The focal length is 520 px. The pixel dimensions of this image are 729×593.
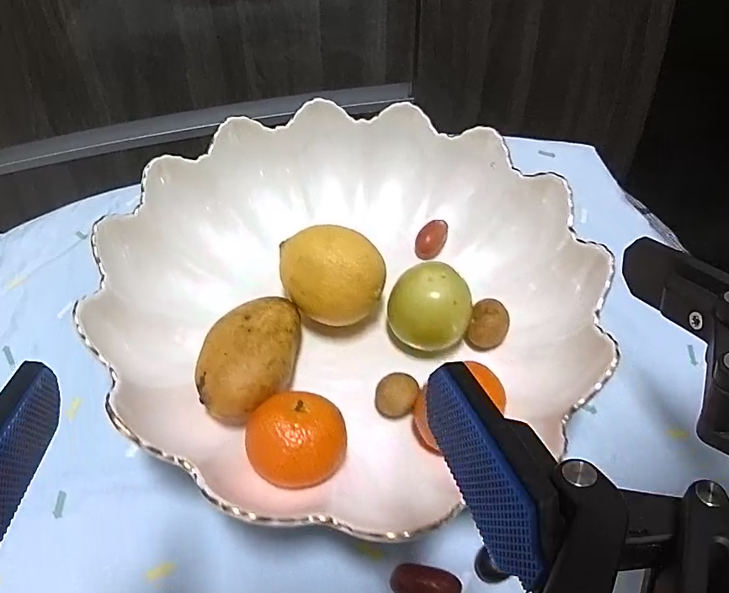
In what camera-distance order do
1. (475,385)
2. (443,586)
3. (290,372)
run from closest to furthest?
1. (475,385)
2. (443,586)
3. (290,372)

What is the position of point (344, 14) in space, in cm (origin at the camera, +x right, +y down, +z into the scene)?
(-1.0, -31.1, 51.9)

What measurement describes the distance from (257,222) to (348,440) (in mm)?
164

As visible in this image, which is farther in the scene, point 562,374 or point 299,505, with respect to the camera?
point 562,374

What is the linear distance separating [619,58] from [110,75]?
711 mm

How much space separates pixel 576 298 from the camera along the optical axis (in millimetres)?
276

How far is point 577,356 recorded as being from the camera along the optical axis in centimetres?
25.3

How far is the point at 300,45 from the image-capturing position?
1.747 ft

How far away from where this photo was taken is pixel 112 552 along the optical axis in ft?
0.700

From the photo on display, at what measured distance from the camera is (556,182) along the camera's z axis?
0.993ft

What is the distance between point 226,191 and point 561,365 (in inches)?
9.28

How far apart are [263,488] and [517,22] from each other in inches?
24.03

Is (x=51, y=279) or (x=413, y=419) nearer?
(x=413, y=419)

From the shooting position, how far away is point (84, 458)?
242 millimetres

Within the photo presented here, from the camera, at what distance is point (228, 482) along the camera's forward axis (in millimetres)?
205

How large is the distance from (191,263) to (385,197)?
0.142 meters

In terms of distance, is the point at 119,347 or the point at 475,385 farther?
the point at 119,347

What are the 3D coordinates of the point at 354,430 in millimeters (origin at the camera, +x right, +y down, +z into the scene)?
(-3, 70, 268)

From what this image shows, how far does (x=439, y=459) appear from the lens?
253 millimetres

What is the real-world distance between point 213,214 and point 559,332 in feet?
0.749

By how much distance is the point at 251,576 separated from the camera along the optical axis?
21.8 cm

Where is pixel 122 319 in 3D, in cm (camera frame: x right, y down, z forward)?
(-12.6, 1.5, 25.2)

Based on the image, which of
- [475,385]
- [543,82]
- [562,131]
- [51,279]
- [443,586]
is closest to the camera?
[475,385]
